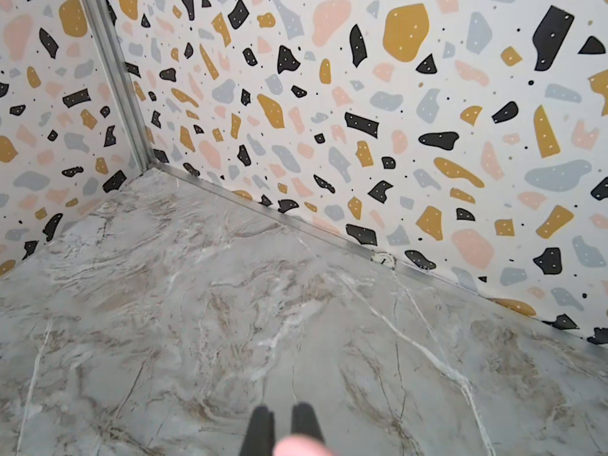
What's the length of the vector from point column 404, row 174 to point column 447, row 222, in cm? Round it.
Roughly 9 centimeters in a straight line.

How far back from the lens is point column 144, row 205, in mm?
I'd estimate 809 millimeters.

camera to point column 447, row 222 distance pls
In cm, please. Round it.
It's about 61 centimeters away.

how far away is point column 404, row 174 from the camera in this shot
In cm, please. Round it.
60 centimeters or so.

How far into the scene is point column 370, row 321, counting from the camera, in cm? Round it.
Its depth is about 60 centimeters.

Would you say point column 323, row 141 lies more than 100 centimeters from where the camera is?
No

